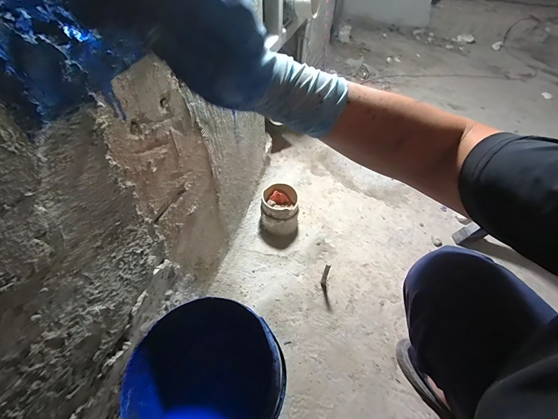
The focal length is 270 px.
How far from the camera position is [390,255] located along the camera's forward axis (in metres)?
0.816

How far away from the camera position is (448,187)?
0.282m

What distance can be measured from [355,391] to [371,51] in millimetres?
2016

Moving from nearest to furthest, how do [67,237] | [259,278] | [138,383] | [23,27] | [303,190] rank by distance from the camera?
[23,27]
[67,237]
[138,383]
[259,278]
[303,190]

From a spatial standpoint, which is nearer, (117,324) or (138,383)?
(138,383)

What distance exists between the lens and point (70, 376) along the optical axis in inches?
11.81

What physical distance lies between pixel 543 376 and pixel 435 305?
0.157 metres

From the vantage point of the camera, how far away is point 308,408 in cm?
55.9

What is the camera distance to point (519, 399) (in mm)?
205

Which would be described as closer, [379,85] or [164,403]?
[164,403]

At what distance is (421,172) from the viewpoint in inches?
11.26

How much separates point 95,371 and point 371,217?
81.8 centimetres

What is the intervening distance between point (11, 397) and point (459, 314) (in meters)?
0.480

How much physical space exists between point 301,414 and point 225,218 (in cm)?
45.1

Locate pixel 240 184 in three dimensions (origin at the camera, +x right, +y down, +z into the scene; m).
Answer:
(-0.103, -0.067, 0.717)

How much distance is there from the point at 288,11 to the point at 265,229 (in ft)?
2.085

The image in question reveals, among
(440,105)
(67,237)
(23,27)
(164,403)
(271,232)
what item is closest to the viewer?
(23,27)

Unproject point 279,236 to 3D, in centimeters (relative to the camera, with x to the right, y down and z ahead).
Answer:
(0.1, 8.3, 82.5)

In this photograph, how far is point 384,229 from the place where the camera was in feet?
2.916

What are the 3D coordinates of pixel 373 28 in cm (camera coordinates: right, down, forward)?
(83.7, -160.6, 238.5)

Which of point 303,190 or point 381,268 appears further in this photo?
point 303,190

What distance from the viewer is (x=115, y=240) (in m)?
0.324

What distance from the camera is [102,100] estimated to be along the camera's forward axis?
264 mm
